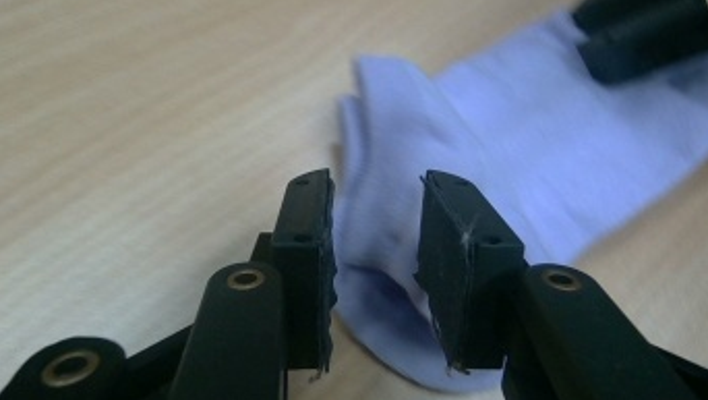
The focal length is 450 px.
The 3D distance between point (630, 56) and point (346, 229) comes to 5.1 in.
Between point (485, 90) and point (346, 229), the one that comes first in depth is point (346, 229).
The camera sees point (129, 218) at a depth of 5.5 in.
Point (630, 56) is at a depth of 6.7 in.
Seen from the camera, point (263, 318) lies at a depth of 2.5 in.
From where the picture was taken, point (210, 131) is about 6.3 in away.
